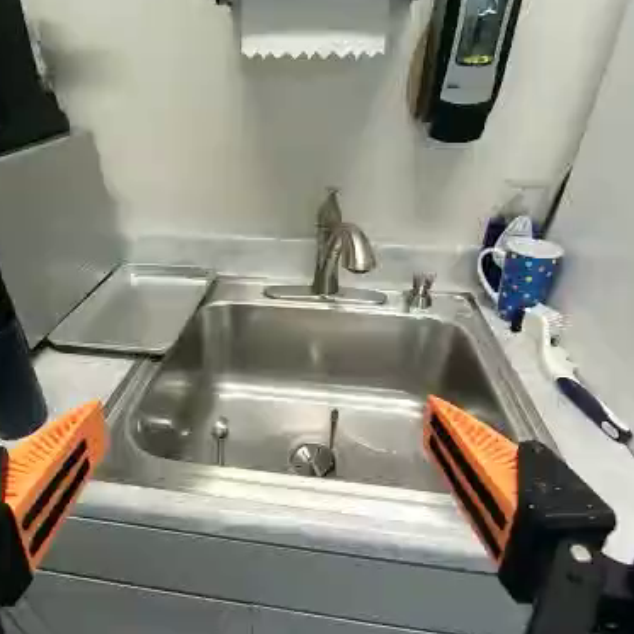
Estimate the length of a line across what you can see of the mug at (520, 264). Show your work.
Real span ~ 13.0 cm
Edges: (508, 239), (540, 303)
Span in the image = sqrt((540 - 508)**2 + (303 - 239)**2) = 72 px
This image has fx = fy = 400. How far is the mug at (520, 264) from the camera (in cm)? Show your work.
Distance = focal length * real span / span in the image = 400 * 13.0 / 72 = 72.2 cm
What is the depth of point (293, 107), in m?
0.776
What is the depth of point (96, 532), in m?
0.507
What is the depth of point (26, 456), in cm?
13.7
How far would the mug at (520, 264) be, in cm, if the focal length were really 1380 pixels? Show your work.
Distance = focal length * real span / span in the image = 1380 * 13.0 / 72 = 249.2 cm
